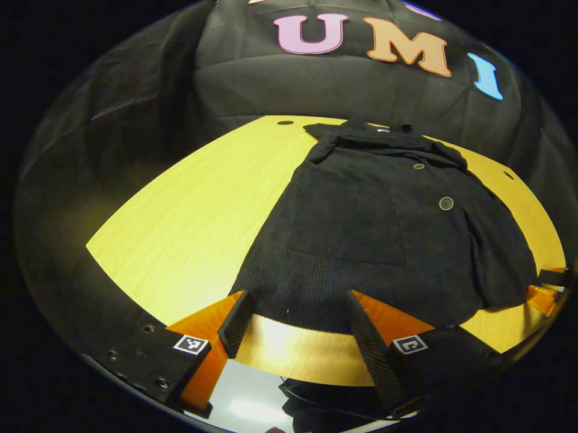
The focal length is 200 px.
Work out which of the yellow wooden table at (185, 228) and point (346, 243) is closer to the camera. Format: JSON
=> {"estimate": "point (346, 243)"}
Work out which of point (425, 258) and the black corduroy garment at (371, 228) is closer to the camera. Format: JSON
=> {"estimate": "point (425, 258)"}
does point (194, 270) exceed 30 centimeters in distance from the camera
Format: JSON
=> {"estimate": false}
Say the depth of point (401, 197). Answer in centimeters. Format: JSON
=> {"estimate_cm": 23.0}
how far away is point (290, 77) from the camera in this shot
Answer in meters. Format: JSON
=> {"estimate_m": 0.567}
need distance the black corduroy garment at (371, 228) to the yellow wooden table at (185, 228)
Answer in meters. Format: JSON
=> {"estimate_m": 0.225}
